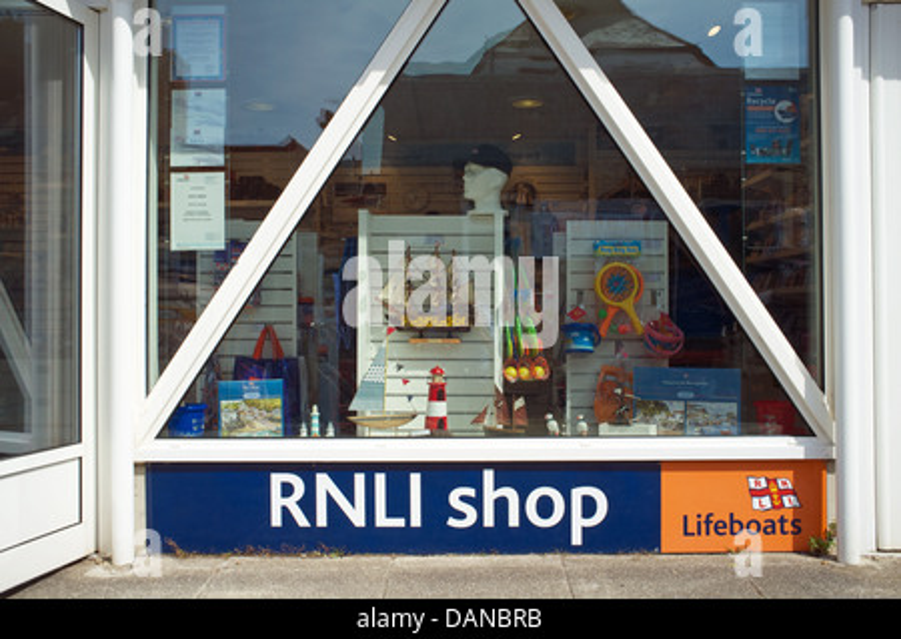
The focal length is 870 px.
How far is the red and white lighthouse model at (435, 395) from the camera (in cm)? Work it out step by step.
Edges: (436, 366), (436, 433)
Actual span ≈ 40.8 cm
Span in the image = 433 − 366 = 67 px
Distance = focal length × actual span ÷ span in the image = 870 × 40.8 ÷ 67 = 529.8 cm
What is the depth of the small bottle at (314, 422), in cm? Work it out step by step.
Edges: (314, 404), (314, 437)
Actual span ≈ 20.2 cm
Span in the image = 437 − 404 = 33 px
Distance = focal length × actual span ÷ span in the image = 870 × 20.2 ÷ 33 = 532.5 cm
